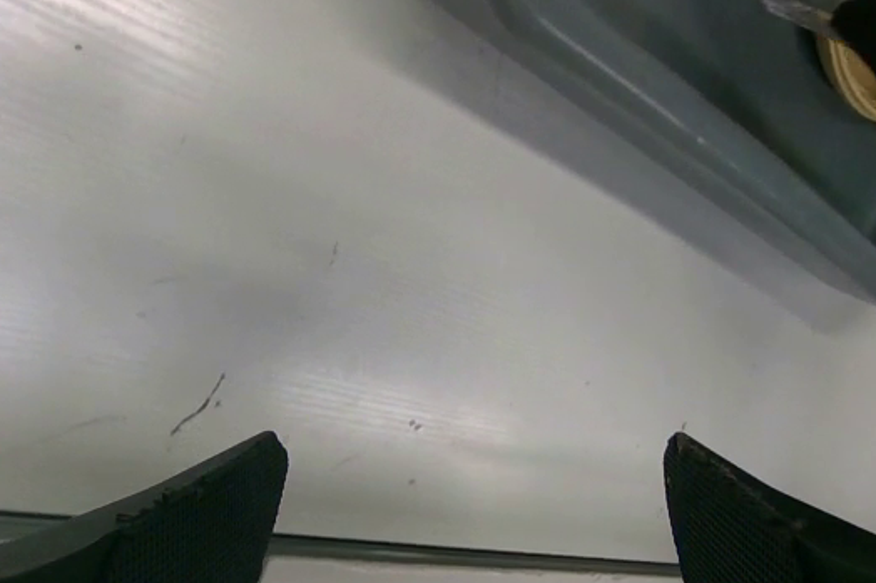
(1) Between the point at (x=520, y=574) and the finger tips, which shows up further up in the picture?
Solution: the finger tips
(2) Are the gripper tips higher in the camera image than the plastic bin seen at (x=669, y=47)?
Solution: no
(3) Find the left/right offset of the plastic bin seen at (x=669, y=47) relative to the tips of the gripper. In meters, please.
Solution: 0.10 to the right
